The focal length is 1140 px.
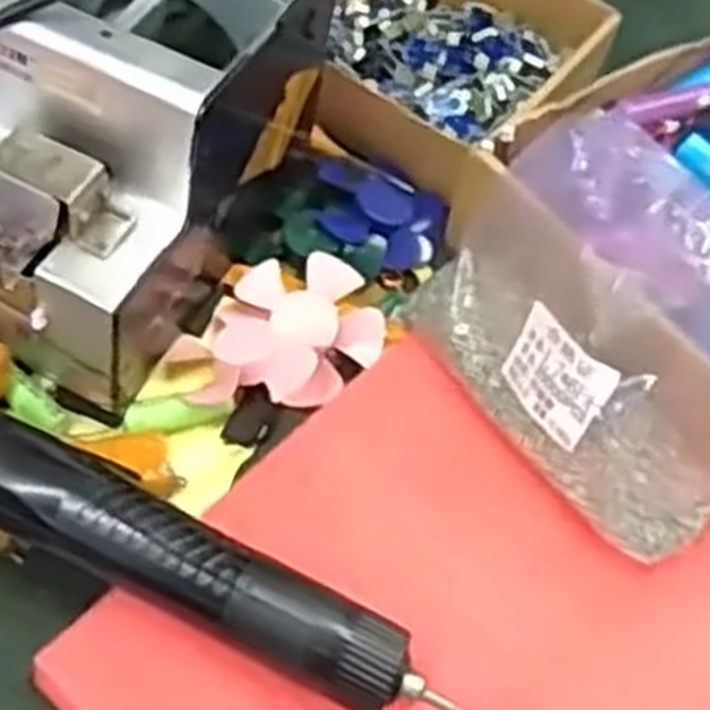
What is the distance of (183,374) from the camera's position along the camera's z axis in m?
0.52

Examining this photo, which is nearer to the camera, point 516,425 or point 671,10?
point 516,425

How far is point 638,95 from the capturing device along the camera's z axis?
61.5cm

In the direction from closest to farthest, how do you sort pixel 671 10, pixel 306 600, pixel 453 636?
pixel 306 600
pixel 453 636
pixel 671 10

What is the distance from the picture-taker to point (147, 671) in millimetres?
434

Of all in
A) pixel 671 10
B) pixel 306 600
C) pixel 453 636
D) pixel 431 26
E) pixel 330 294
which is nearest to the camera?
pixel 306 600

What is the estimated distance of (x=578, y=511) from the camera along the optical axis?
19.61 inches

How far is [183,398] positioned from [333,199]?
15.1cm

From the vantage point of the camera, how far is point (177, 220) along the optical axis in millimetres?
462

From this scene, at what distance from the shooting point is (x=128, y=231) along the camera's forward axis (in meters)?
0.46

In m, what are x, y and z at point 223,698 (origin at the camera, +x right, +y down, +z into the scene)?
(-0.049, 0.123, 0.433)

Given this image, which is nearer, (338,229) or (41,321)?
(41,321)

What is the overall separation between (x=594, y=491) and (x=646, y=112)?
21.2 cm

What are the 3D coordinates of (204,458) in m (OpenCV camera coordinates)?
(-0.065, 0.044, 0.496)

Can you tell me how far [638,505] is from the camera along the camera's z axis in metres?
0.49

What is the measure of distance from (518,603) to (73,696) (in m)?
0.18

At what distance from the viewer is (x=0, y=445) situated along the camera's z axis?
437 millimetres

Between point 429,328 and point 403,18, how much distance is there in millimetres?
218

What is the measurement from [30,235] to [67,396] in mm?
83

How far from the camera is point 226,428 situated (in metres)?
0.51

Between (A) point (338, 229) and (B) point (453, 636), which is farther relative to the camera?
(A) point (338, 229)

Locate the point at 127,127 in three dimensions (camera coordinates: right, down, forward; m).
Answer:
(-0.092, -0.092, 0.450)

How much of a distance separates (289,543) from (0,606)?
0.12 metres
